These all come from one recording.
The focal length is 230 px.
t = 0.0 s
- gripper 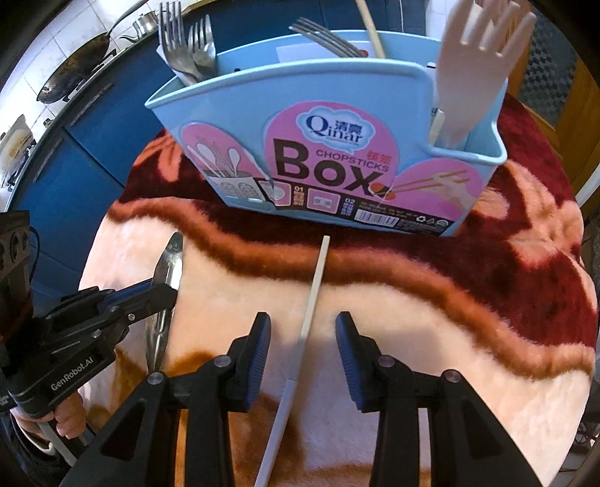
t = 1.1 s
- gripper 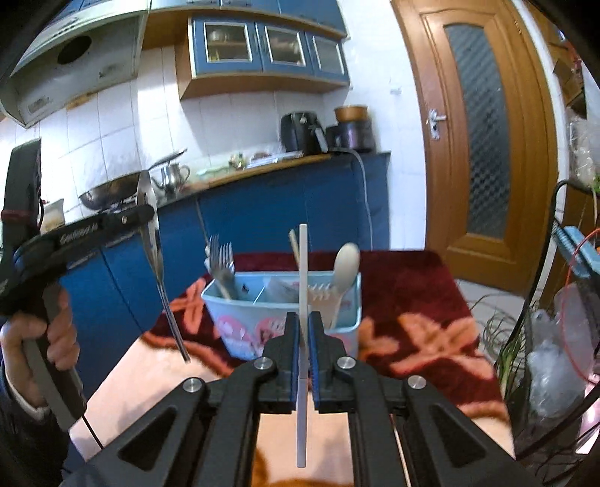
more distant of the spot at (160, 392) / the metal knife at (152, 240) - The spot at (160, 392).
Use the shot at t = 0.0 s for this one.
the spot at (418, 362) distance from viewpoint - 104 millimetres.
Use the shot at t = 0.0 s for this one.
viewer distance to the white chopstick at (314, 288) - 130 millimetres.
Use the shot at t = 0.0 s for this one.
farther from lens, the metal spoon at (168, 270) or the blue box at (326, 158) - The metal spoon.
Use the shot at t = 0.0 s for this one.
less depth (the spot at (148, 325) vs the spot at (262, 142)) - The spot at (262, 142).
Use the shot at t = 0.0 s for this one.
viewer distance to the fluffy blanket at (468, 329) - 103 millimetres.
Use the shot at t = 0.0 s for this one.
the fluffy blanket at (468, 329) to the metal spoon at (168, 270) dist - 209 millimetres.
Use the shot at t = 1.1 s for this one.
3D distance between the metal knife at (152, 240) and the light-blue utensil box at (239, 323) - 139 millimetres.
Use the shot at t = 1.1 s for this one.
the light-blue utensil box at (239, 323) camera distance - 262 millimetres.
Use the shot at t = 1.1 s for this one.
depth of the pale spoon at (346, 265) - 256 millimetres.
